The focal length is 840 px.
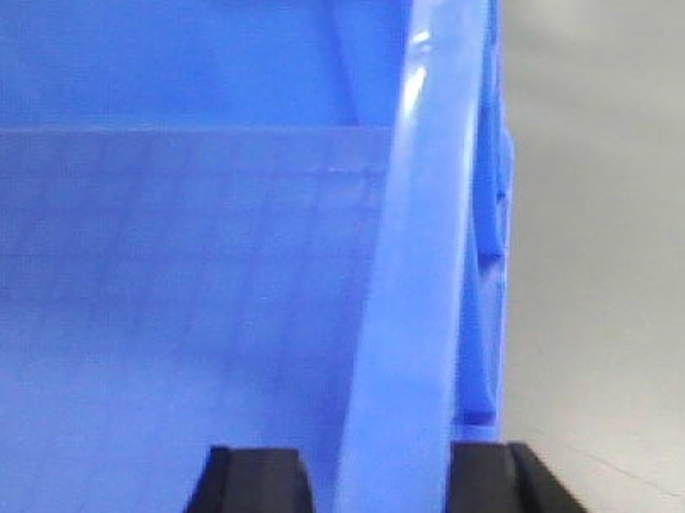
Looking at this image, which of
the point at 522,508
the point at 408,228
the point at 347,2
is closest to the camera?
the point at 522,508

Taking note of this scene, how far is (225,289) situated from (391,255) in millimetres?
202

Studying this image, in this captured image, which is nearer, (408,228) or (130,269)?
(408,228)

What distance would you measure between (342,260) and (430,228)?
200 millimetres

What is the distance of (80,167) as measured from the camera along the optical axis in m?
0.376

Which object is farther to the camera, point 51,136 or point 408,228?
point 51,136

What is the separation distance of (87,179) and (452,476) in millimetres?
302

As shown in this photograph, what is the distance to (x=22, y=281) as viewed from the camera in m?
0.351

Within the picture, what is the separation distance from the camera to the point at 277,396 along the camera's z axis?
0.304 metres

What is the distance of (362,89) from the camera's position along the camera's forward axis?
0.339m

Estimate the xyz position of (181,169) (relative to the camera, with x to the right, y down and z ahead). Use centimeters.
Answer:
(-7.0, -3.8, 36.6)

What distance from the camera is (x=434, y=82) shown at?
162mm

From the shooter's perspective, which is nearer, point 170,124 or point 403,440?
point 403,440

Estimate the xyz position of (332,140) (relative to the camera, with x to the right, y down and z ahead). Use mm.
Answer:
(-4, -50, 363)

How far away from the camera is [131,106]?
13.39 inches

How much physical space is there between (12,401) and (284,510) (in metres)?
0.250

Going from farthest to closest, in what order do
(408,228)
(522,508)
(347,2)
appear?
(347,2)
(408,228)
(522,508)

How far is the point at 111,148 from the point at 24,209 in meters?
0.047

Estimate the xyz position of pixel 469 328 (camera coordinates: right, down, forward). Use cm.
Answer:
(2.8, 1.6, 18.7)

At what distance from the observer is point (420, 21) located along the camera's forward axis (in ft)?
0.588

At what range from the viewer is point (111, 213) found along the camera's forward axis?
1.195 feet

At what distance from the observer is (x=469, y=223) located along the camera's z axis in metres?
0.156

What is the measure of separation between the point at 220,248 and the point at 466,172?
0.210 meters
